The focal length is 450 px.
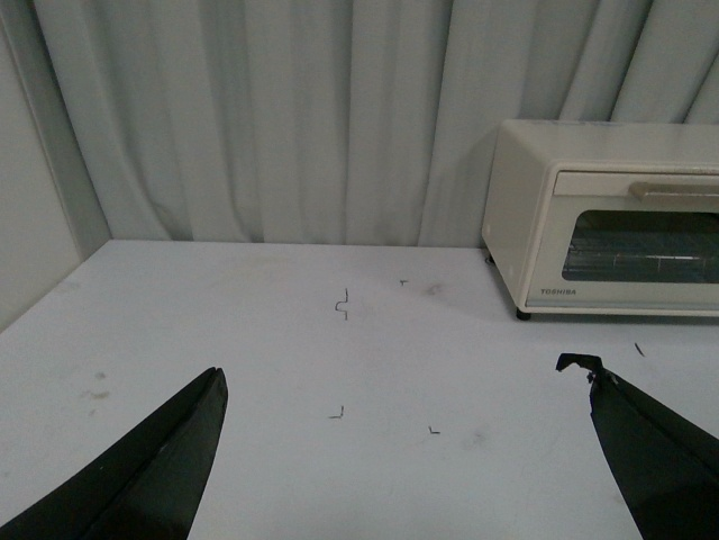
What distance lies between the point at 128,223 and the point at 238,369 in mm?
357

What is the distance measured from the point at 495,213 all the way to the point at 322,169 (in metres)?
0.245

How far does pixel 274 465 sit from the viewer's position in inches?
14.56

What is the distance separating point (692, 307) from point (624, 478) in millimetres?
543

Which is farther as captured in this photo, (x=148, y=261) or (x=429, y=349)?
(x=148, y=261)

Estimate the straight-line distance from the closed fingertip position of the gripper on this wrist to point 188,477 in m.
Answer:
0.048

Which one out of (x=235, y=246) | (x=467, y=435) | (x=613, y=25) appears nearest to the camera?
(x=467, y=435)

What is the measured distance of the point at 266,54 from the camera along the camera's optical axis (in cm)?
54.6

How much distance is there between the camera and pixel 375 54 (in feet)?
1.785

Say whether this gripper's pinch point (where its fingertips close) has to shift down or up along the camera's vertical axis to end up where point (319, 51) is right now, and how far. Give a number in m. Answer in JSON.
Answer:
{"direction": "up", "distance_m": 0.297}

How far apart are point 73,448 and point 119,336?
6.12 inches

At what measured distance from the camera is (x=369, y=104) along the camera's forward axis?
22.77 inches

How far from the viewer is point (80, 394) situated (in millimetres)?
435

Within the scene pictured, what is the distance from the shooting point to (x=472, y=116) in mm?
586

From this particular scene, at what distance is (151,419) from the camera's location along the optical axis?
81mm

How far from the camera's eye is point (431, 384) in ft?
1.496

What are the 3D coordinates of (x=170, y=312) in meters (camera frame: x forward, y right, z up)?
(0.550, -0.232, -0.044)

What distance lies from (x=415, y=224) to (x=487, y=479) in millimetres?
399

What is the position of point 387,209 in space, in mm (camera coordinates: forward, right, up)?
(664, 41, 98)

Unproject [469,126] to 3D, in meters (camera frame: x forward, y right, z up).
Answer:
(0.593, 0.146, 0.199)

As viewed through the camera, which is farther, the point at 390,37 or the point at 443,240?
the point at 443,240

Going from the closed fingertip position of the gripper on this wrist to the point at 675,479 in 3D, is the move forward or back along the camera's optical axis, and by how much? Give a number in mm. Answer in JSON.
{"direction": "back", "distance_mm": 25}

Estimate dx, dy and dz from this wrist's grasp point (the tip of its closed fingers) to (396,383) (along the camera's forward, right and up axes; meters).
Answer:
(0.354, 0.029, -0.087)

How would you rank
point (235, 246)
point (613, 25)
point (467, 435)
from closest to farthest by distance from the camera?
point (467, 435), point (613, 25), point (235, 246)

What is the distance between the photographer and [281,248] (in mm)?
678

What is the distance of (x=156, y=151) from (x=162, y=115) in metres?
0.054
